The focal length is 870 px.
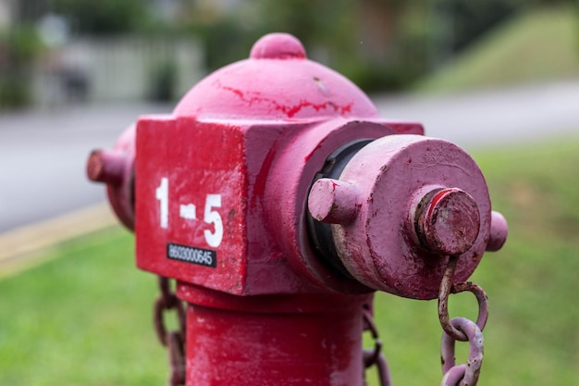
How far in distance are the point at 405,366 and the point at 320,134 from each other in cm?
269

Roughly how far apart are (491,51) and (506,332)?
28.0 metres

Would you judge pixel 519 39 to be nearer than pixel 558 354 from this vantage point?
No

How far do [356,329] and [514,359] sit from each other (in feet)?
9.22

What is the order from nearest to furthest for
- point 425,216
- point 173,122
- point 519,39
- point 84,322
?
point 425,216, point 173,122, point 84,322, point 519,39

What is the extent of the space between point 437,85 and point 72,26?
15871 millimetres

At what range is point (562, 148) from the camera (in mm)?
7457

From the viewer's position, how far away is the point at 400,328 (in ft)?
14.3

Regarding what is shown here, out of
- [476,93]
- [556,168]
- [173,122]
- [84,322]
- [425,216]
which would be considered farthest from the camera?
[476,93]

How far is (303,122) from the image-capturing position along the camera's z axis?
1429 millimetres

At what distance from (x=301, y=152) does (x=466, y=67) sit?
2950 centimetres

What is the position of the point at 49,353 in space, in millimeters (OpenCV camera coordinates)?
(-1030, 686, 3746)

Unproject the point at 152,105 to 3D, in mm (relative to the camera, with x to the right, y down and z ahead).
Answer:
(-3831, -2451, 24359)

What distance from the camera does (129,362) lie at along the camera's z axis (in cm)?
369

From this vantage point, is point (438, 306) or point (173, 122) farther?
point (173, 122)

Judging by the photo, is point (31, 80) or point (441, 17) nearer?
point (31, 80)

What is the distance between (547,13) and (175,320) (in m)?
34.3

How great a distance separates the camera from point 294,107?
4.88ft

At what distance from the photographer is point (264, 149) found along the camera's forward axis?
4.57ft

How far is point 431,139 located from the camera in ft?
4.15

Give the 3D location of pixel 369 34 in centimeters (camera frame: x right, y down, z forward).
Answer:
(236, -467, 2577)

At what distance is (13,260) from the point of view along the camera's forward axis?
551 cm

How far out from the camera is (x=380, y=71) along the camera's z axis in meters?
24.9
